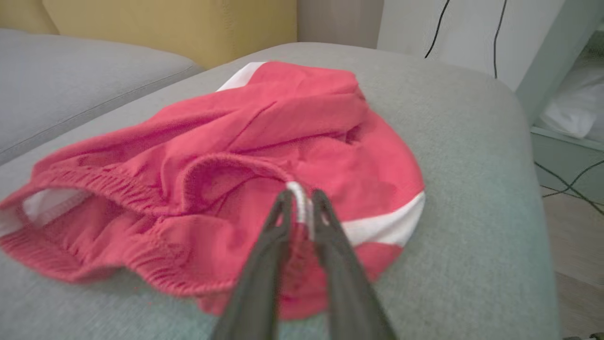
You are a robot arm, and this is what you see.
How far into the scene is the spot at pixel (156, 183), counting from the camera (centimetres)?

Roughly 13.4 centimetres

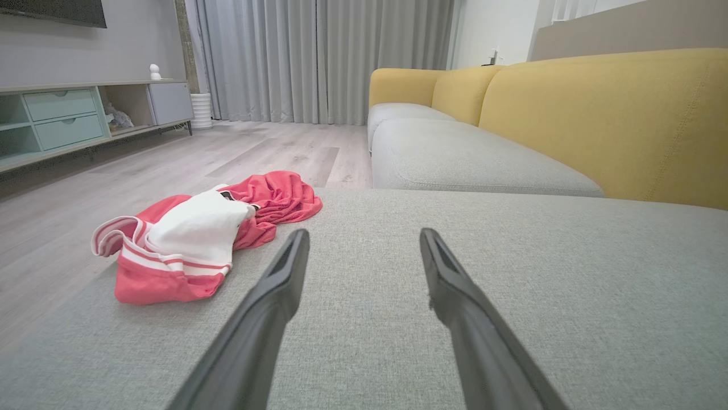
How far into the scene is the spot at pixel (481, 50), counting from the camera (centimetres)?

Roughly 239.2 centimetres

